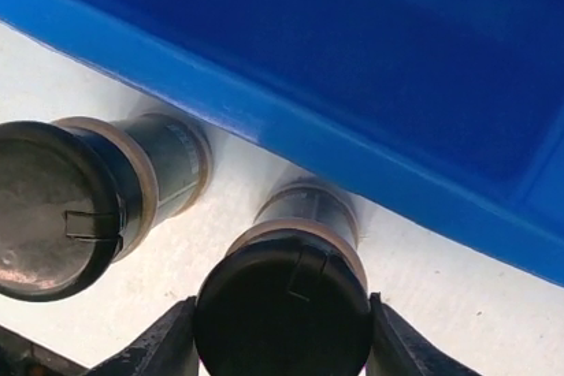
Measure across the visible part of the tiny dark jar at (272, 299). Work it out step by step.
True size ≈ 3.7 cm
Opposite edges: (198, 309), (365, 288)
Size in the image = √((365 - 198)² + (309 - 288)²) = 168 px
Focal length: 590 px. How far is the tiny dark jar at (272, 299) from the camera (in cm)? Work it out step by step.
Distance = focal length × true size / size in the image = 590 × 3.7 / 168 = 13.0 cm
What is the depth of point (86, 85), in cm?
22.7
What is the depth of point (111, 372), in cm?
9.6
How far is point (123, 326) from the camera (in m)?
0.252
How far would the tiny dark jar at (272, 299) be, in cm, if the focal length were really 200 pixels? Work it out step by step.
Distance = focal length × true size / size in the image = 200 × 3.7 / 168 = 4.4 cm
